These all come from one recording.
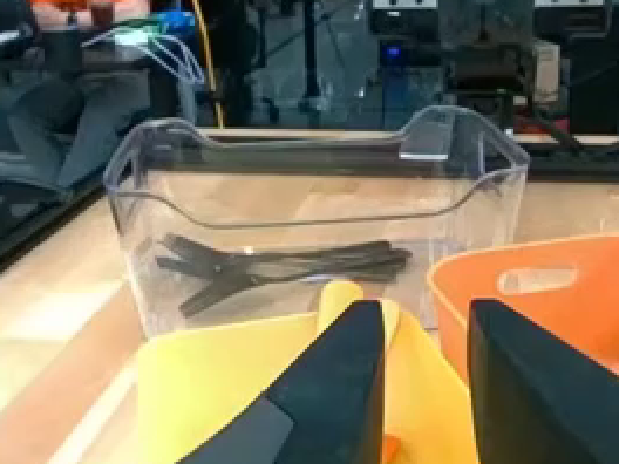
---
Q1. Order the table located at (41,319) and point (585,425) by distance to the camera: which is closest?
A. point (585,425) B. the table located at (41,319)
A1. A

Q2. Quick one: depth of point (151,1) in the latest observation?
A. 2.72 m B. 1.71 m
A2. A

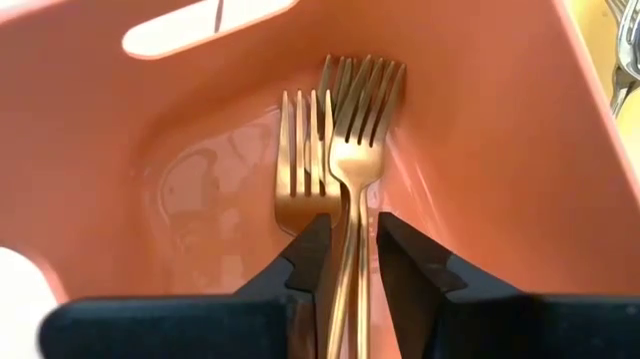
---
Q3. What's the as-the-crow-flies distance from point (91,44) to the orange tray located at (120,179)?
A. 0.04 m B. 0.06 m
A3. B

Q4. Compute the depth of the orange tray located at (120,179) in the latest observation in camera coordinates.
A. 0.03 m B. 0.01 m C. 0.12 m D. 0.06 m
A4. C

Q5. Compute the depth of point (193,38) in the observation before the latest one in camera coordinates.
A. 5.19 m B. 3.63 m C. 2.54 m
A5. C

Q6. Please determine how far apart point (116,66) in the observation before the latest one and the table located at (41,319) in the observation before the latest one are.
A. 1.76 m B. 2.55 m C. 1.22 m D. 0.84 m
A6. A

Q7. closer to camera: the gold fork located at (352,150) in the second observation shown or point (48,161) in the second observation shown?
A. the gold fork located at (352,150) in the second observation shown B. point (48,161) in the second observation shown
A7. B

